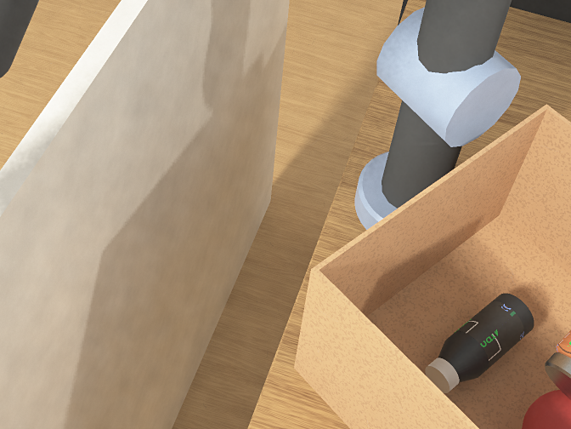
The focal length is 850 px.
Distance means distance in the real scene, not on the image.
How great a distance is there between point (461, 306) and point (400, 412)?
212 mm

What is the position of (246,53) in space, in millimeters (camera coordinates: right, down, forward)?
(-51, -213, 1124)

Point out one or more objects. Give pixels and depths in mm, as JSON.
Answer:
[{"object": "bottle", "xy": [481, 342], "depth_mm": 777}]

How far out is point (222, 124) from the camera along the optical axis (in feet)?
3.64

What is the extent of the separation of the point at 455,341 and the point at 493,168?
0.548ft

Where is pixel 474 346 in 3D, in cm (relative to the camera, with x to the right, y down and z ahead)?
(17.3, 12.0, 77.4)

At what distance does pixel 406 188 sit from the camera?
0.85 metres

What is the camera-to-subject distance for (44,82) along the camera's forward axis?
1.83 meters

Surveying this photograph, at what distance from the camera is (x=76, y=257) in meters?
0.74

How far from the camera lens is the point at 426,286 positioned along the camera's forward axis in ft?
2.83

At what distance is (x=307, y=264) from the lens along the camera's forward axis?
5.249 feet

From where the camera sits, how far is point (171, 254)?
105.2 centimetres

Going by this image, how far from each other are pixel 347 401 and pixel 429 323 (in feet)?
0.47

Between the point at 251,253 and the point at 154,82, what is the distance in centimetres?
83.0

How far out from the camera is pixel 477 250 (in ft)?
2.94
